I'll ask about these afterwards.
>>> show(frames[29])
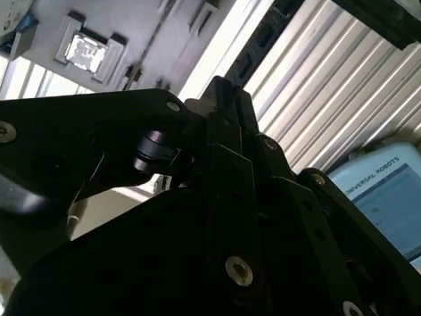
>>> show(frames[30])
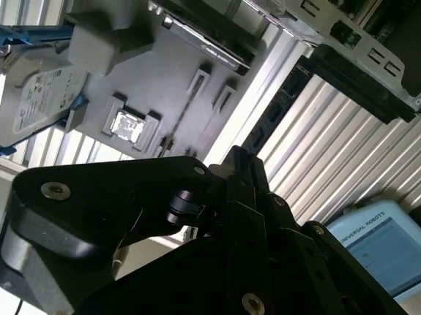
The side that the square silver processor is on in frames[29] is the left.
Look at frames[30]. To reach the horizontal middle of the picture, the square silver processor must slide right.
